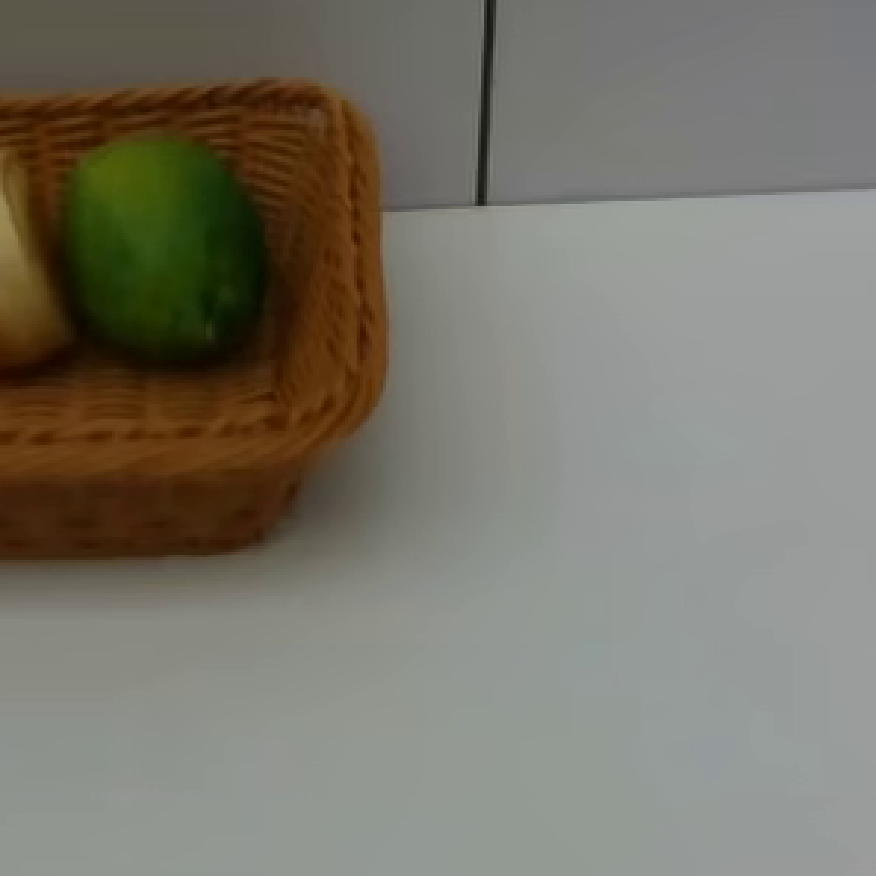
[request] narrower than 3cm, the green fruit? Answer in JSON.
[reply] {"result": false}
